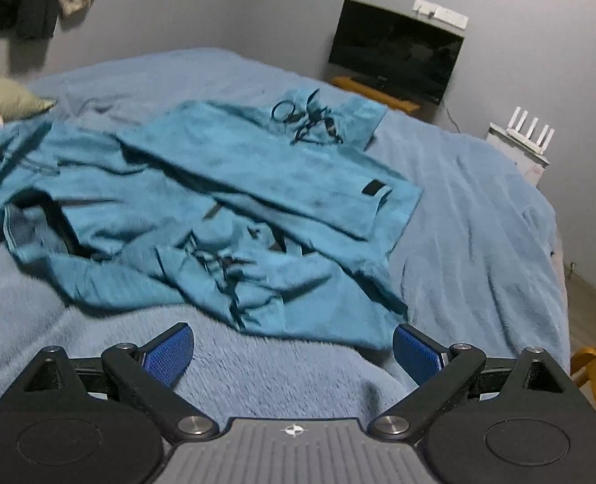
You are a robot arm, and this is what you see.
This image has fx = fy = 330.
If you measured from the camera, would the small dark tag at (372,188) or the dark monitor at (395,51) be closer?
the small dark tag

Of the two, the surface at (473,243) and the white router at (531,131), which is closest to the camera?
the surface at (473,243)

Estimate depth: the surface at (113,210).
289 mm

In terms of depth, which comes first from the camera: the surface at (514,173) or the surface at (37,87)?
the surface at (37,87)

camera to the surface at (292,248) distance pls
546 mm

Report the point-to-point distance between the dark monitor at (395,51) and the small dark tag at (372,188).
1625 mm

